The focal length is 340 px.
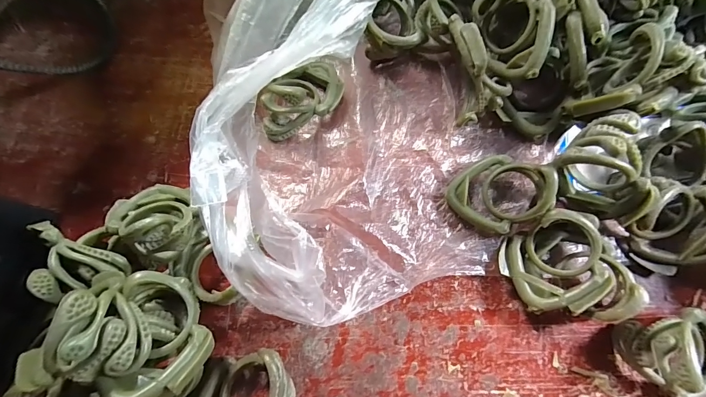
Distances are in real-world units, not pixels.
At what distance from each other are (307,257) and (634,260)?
126 mm

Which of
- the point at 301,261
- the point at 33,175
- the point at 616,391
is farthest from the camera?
the point at 33,175

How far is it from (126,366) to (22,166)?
0.401ft

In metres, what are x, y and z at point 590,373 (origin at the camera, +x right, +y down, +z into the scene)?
(0.087, 0.064, 0.125)

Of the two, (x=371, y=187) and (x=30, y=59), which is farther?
(x=30, y=59)

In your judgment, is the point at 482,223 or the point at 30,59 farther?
the point at 30,59

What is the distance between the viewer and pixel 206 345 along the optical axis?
0.339 feet

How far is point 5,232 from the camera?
0.404 ft

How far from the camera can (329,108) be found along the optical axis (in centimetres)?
14.6

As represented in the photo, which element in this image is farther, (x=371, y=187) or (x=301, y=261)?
(x=371, y=187)

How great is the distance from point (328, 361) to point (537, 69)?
0.14 m

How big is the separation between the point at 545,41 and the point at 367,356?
136 millimetres

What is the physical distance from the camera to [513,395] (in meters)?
0.12

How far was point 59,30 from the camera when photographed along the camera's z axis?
173 mm

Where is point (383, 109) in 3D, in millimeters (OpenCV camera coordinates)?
(14, -40, 154)

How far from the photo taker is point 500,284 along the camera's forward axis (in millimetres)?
135

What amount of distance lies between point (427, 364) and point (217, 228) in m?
0.09

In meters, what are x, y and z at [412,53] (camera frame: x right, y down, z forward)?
(0.028, -0.069, 0.162)

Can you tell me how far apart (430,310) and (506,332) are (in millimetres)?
29

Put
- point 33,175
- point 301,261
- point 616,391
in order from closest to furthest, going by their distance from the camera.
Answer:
point 301,261, point 616,391, point 33,175

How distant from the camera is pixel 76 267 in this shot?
114 mm

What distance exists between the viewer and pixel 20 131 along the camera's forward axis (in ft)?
0.52

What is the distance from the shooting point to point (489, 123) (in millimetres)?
151
